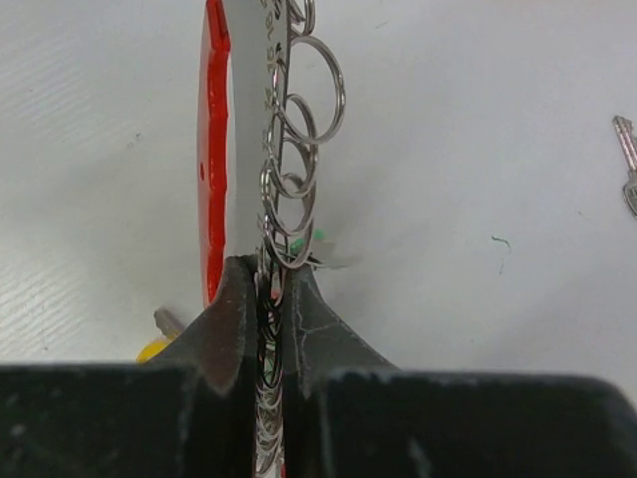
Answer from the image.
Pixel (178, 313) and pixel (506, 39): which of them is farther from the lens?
pixel (506, 39)
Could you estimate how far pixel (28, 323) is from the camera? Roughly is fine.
22 centimetres
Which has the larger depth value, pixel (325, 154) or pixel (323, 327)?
pixel (325, 154)
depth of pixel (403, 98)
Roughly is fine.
26 centimetres
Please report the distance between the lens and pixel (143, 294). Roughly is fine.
23 centimetres
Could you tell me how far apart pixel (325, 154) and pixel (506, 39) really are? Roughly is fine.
11 centimetres
